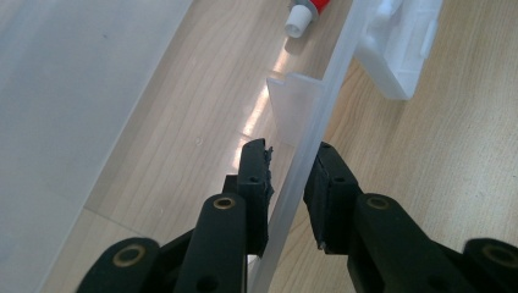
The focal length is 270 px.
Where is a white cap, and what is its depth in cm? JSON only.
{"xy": [301, 16], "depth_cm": 17.0}
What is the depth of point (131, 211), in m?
0.179
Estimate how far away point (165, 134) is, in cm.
18.8
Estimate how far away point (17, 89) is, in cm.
21.0
